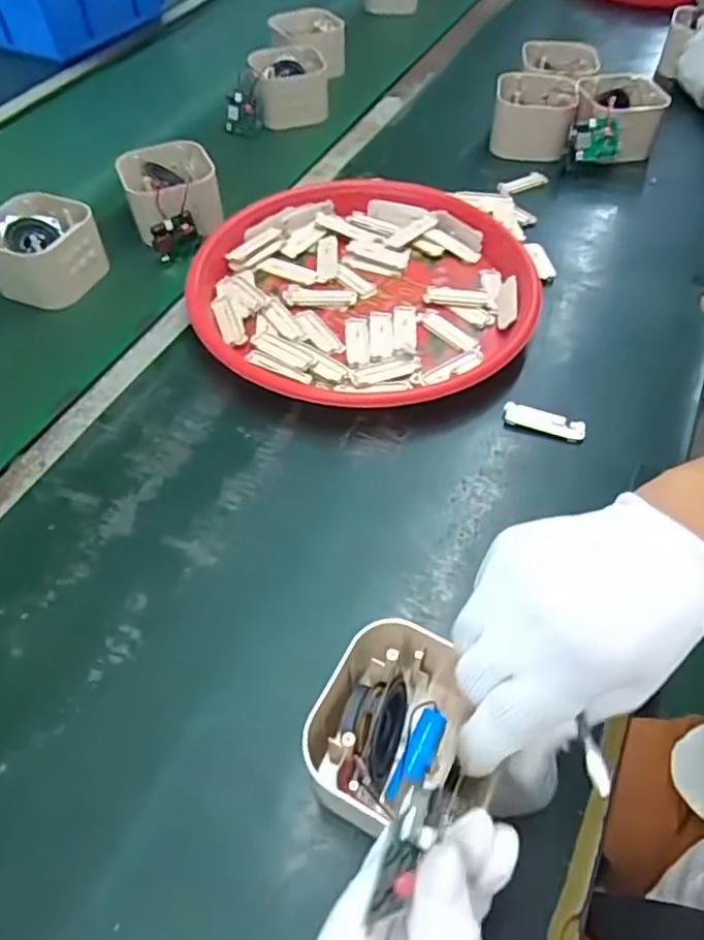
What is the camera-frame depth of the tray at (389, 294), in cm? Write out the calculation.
Opposite edges: (184, 292), (542, 292)
Actual span across the view ≈ 31.8 cm
Span in pixels = 542 - 184 = 358 px
Focal length ≈ 640 px
Depth = focal length · actual span / span in pixels = 640 · 31.8 / 358 = 56.8 cm
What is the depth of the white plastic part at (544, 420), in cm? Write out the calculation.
Opposite edges: (503, 411), (586, 434)
Actual span across the view ≈ 6.5 cm
Span in pixels = √((586 - 503)² + (434 - 411)²) = 86 px
Depth = focal length · actual span / span in pixels = 640 · 6.5 / 86 = 48.4 cm
